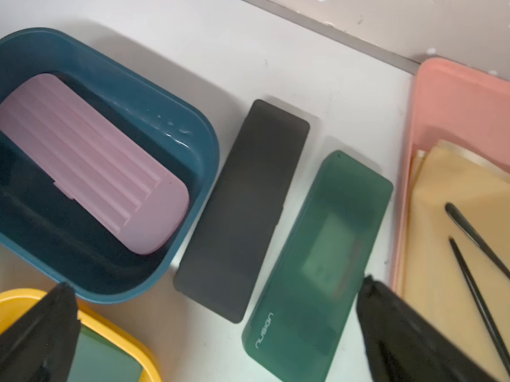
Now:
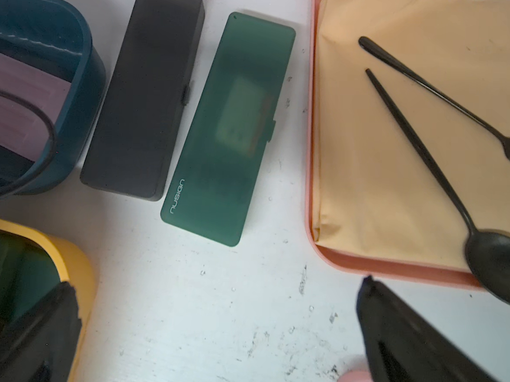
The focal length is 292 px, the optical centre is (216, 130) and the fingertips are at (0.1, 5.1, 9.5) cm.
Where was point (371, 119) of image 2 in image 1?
[451, 292]
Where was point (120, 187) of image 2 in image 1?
[210, 302]
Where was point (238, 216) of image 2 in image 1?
[320, 368]
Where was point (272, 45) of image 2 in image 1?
[369, 192]
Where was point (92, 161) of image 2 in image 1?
[187, 266]
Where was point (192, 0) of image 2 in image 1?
[301, 127]
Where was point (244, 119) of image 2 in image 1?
[333, 260]
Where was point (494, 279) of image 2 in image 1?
out of view
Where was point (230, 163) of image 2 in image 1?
[315, 304]
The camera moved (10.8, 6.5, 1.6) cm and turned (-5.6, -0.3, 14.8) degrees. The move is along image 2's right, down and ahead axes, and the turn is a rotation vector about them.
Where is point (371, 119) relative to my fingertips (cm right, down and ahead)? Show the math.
Same point in image 1: (451, 292)
Lens distortion: small
Without the rotation = (451, 292) rotated by (5.6, 0.3, -14.8) degrees = (474, 195)
Disparity in x = 474 − 371 = 103 px
Pixels from centre = 474 − 216 = 258 px
Depth = (focal length × move right − pixels from centre × move ahead) ÷ disparity = (292 × 10.8 − 258 × 1.6) ÷ 103 = (3153.6 − 412.8) ÷ 103 = 2740.8 ÷ 103 = 26.6 cm
Right of the camera = (x − centre x) × depth ÷ focal length = (371 − 216) × 26.6 ÷ 292 = 14.1 cm
Down from the camera = (y − centre y) × depth ÷ focal length = (119 − 130) × 26.6 ÷ 292 = -1.0 cm
Offset = (right, down, depth) − fingertips = (14.1, -1.0, 26.6) − (0.1, 5.1, 9.5) = (14.0, -6.1, 17.1) cm
Is that point where the fingertips would close? no
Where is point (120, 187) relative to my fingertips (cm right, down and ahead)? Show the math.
Same point in image 1: (210, 302)
Lens distortion: small
Without the rotation = (210, 302) rotated by (5.6, 0.3, -14.8) degrees = (250, 262)
Disparity in x = 250 − 120 = 130 px
Pixels from centre = 250 − 216 = 34 px
Depth = (focal length × move right − pixels from centre × move ahead) ÷ disparity = (292 × 10.8 − 34 × 1.6) ÷ 130 = (3153.6 − 54.4) ÷ 130 = 3099.2 ÷ 130 = 23.8 cm
Right of the camera ≈ -7.8 cm
Down from the camera ≈ 4.3 cm
Offset = (right, down, depth) − fingertips = (-7.8, 4.3, 23.8) − (0.1, 5.1, 9.5) = (-7.9, -0.8, 14.3) cm
Is that point where the fingertips would close? no
